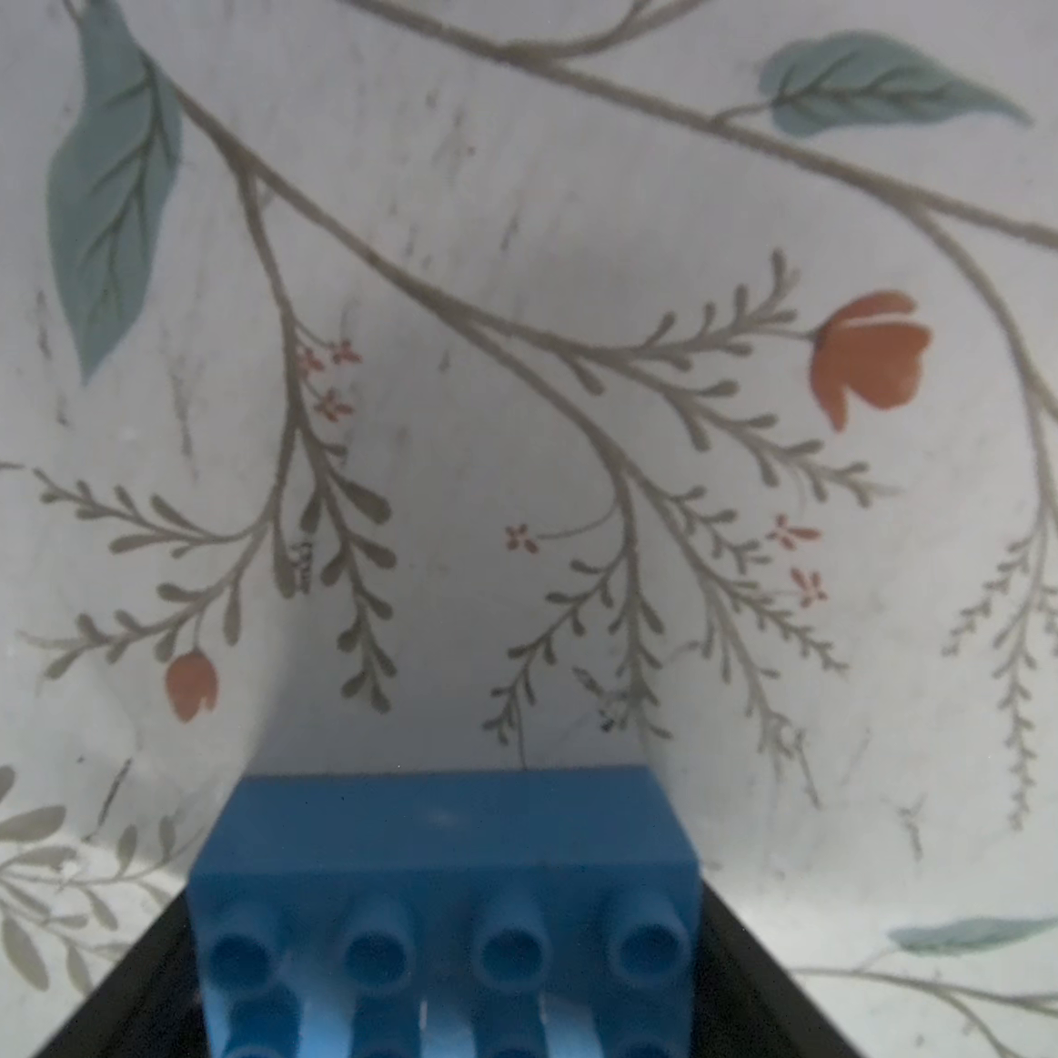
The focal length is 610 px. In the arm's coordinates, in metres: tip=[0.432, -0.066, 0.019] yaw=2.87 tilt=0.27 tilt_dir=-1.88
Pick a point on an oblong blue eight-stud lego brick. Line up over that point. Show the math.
Oblong blue eight-stud lego brick: at (447, 851)
Going straight down, the gripper lands at: (442, 892)
Offset right in the image ~ 0.001 m
Offset up in the image ~ 0.017 m
Image right, in the arm's axes = (cos(yaw), sin(yaw)) = (cos(2.87), sin(2.87)) = (-0.963, 0.268)
Image up, in the arm's axes = (-sin(yaw), cos(yaw)) = (-0.268, -0.963)
Move = offset right * image right + offset up * image up = 0.001 * (-0.963, 0.268) + 0.017 * (-0.268, -0.963) = (-0.006, -0.016) m
Target = tip + move = (0.432, -0.066) + (-0.006, -0.016) = (0.426, -0.082) m
Length of the move = sqrt((-0.006)**2 + (-0.016)**2) = 0.017 m
Lined up already (within 0.02 m)? 0.017 < 0.02, so yes
